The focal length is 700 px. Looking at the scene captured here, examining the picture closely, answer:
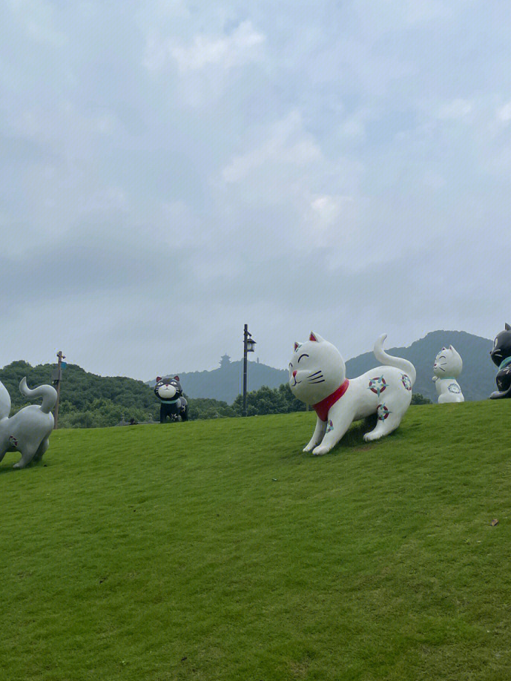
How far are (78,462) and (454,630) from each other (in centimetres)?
1175

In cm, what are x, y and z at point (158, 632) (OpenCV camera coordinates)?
(-94, 283, 684)

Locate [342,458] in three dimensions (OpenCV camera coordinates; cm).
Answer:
(152, 208, 1247)

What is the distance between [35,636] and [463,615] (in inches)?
163

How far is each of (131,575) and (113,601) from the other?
0.66 metres

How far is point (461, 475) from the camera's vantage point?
1028 centimetres

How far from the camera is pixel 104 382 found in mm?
68700

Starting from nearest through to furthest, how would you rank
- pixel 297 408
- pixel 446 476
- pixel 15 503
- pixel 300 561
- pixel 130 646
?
1. pixel 130 646
2. pixel 300 561
3. pixel 446 476
4. pixel 15 503
5. pixel 297 408

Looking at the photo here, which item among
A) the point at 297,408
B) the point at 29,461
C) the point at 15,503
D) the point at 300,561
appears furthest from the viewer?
the point at 297,408

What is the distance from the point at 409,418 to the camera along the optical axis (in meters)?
15.7

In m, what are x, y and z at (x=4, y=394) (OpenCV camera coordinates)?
(-5.94, 1.29, 16.36)

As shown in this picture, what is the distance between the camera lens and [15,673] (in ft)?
21.0

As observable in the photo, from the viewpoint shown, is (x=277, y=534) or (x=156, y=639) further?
(x=277, y=534)

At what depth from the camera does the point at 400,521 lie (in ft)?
28.8

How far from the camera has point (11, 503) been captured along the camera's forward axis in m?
12.6

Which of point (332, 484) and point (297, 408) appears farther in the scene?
point (297, 408)

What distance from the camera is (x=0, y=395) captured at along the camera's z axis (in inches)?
638

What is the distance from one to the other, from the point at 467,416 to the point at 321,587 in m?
8.41

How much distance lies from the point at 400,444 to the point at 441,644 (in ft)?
23.2

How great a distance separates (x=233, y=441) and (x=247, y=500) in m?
5.70

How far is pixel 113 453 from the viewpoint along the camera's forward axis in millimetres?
16862

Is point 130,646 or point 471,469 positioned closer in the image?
point 130,646

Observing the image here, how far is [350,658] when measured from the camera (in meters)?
5.91
